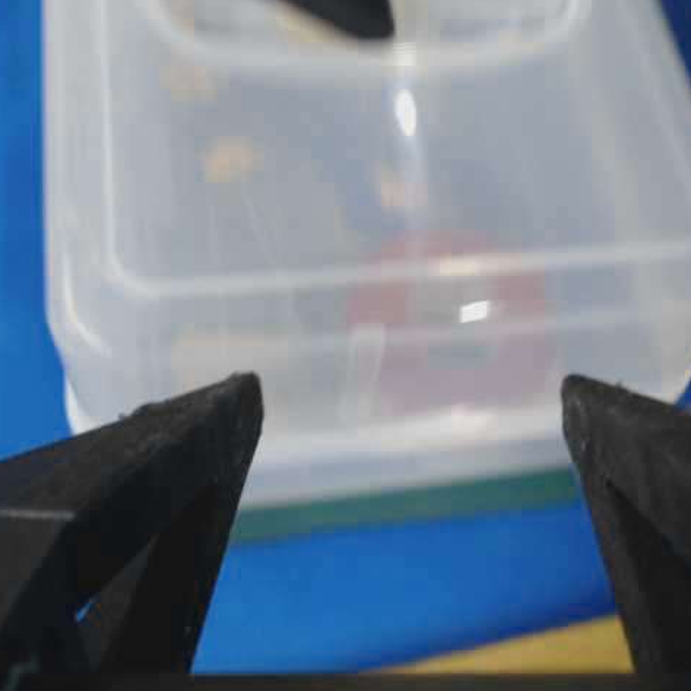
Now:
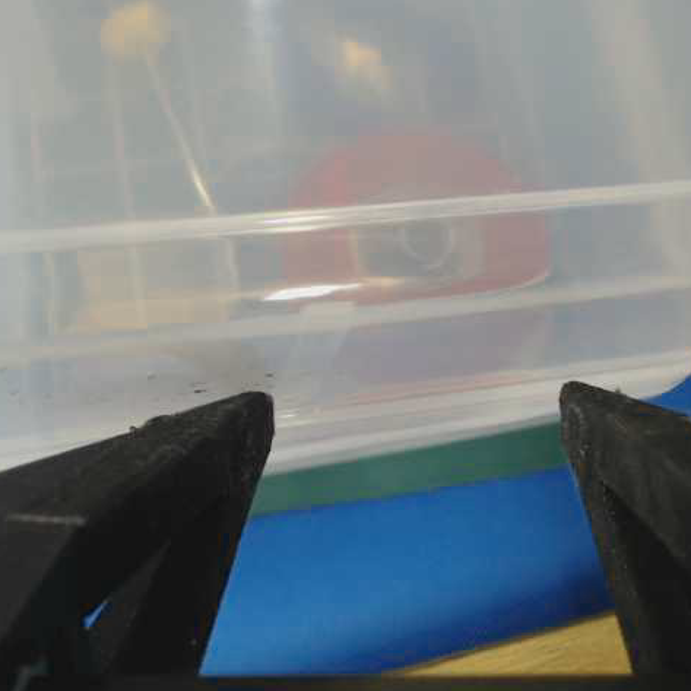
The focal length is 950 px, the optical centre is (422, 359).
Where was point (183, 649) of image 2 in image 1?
on the gripper
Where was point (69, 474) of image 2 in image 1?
on the gripper
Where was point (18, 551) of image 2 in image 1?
on the gripper
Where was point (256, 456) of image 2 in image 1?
on the gripper
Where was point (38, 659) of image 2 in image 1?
on the gripper
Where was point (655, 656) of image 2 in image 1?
on the gripper
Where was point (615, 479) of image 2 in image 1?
on the gripper
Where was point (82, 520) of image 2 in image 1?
on the gripper
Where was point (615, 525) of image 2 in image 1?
on the gripper
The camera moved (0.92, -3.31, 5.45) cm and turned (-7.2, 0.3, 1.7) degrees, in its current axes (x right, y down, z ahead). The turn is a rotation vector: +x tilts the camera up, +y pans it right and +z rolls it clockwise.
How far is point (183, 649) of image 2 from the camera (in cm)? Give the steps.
Match in image 1: it moves with the camera, so can't triangulate
Depth: about 11.8 cm
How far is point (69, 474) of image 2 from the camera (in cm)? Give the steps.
Match in image 1: it moves with the camera, so can't triangulate
Depth: about 10.2 cm
